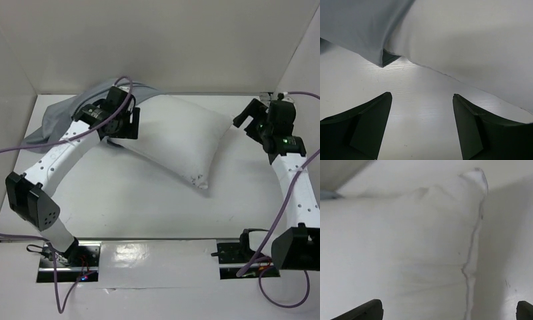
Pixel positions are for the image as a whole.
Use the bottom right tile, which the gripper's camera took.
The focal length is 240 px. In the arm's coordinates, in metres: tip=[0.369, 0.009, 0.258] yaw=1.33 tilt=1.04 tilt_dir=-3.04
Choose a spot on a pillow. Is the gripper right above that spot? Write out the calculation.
Pillow: pixel (392, 271)
Spot straight below the gripper: (530, 299)
Offset right in the picture: about -0.123 m
Offset up in the picture: about 0.034 m
Picture right, in the arm's axes = (cos(yaw), sin(yaw)) = (cos(1.33), sin(1.33)) = (0.238, 0.971)
Picture up, in the arm's axes = (-sin(yaw), cos(yaw)) = (-0.971, 0.238)
Move = offset right * picture right + offset up * picture up = -0.123 * (0.238, 0.971) + 0.034 * (-0.971, 0.238) = (-0.062, -0.111) m
Goal = tip + move = (0.369, 0.009) + (-0.062, -0.111) = (0.307, -0.102) m
Length of the move = sqrt((-0.062)^2 + (-0.111)^2) = 0.127 m
Lined up (within 0.02 m)? 0.127 >= 0.02, so no
